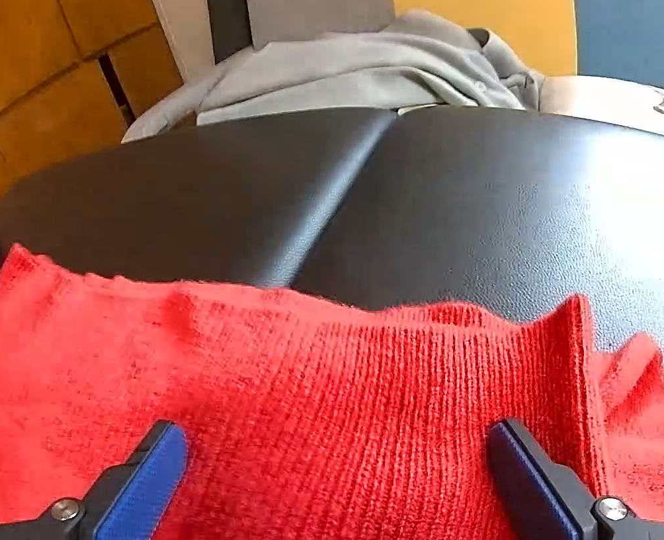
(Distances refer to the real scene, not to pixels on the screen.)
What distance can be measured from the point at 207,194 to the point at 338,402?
26.3cm

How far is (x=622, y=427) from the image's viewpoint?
102 millimetres

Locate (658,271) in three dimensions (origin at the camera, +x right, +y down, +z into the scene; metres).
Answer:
(0.178, -0.004, 0.171)

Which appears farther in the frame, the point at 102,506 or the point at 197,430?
the point at 197,430

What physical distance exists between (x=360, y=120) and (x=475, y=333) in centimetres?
29.6

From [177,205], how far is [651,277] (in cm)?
35.2

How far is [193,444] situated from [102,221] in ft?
1.068

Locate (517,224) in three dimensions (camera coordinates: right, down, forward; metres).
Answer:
(0.108, -0.028, 0.221)

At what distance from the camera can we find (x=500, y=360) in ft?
0.388

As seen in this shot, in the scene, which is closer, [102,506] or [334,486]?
[102,506]

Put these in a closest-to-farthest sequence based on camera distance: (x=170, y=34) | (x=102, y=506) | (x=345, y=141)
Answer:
(x=102, y=506) → (x=345, y=141) → (x=170, y=34)

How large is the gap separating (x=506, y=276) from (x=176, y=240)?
0.229 meters

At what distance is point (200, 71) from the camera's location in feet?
4.193

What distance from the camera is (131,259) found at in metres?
0.290

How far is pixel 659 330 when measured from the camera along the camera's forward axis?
14.6cm

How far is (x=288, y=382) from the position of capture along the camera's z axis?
0.124 m

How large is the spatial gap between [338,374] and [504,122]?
296mm

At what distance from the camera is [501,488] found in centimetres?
8.9

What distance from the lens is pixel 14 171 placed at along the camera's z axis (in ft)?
2.569

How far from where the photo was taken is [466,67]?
1.991 ft

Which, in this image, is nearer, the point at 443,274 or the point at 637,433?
the point at 637,433

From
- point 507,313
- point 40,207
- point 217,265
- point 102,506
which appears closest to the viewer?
point 102,506

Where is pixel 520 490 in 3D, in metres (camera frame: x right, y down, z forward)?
(0.046, 0.052, 0.080)
